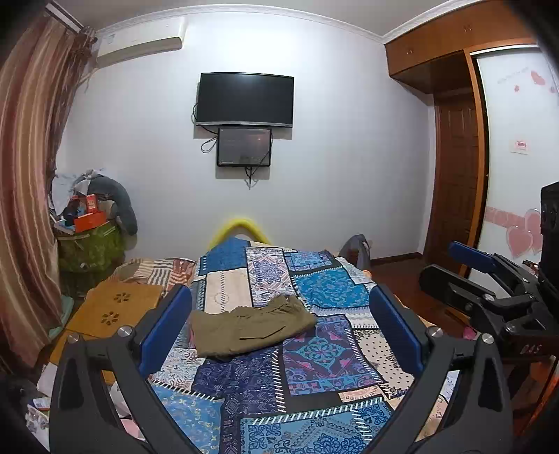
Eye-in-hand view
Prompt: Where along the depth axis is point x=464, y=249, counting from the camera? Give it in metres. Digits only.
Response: 0.155

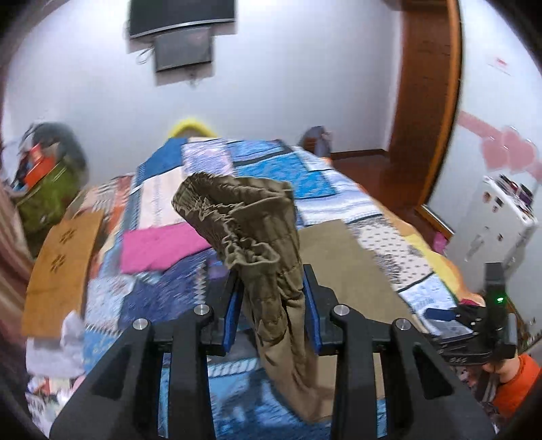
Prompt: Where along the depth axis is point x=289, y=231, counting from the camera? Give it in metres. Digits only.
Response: 0.098

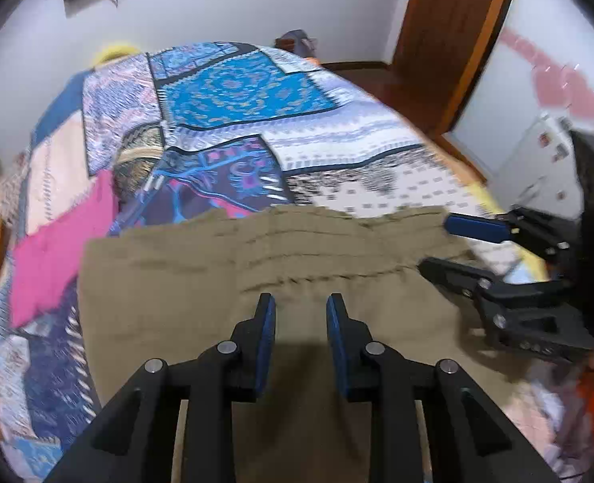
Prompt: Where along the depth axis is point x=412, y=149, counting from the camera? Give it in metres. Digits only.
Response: 0.290

